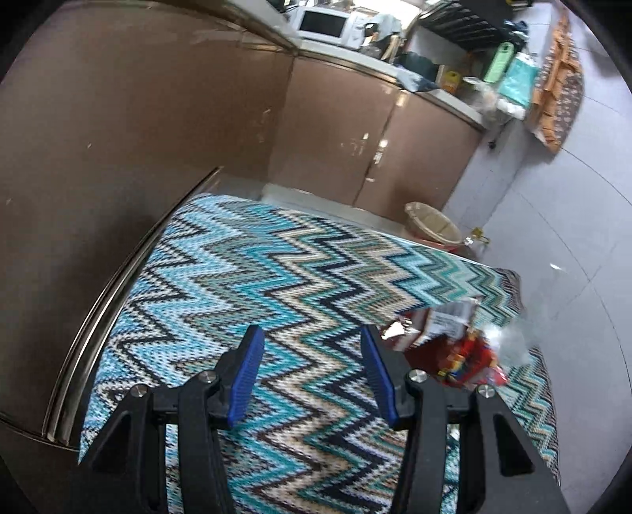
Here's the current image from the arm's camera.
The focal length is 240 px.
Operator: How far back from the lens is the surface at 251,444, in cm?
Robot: 13.0 cm
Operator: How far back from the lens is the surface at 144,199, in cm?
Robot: 25.3 cm
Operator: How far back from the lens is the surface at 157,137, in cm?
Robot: 22.7 cm
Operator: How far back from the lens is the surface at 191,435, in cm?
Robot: 4.9 cm
